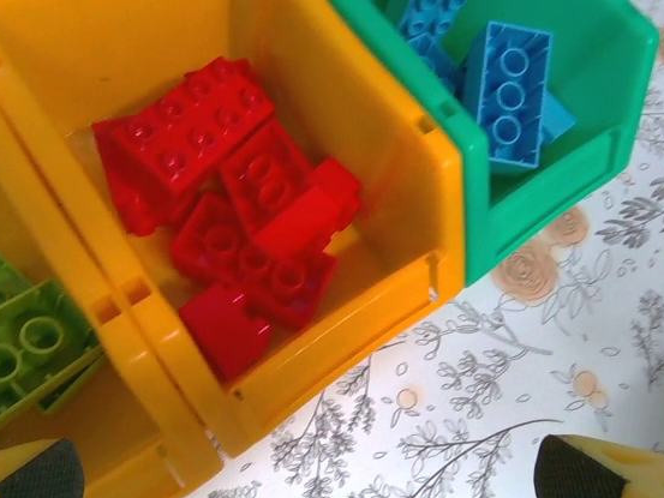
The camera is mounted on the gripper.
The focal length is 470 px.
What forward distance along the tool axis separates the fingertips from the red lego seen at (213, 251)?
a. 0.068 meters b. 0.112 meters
b
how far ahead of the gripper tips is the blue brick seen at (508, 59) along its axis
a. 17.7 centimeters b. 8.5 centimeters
a
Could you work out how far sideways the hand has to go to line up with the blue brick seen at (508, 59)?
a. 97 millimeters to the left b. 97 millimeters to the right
b
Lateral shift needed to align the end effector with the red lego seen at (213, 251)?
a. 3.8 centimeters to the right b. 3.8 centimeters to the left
b
